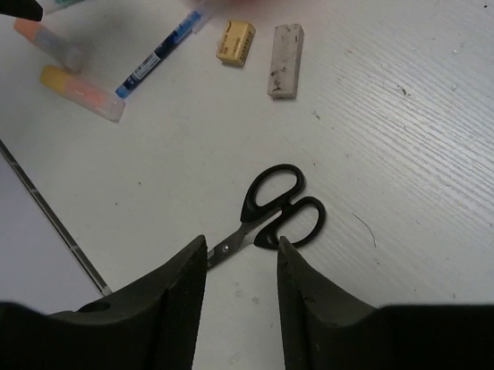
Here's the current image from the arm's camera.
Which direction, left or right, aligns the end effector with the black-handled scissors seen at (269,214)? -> Right
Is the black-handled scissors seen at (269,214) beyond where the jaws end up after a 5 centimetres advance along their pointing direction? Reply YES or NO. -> YES
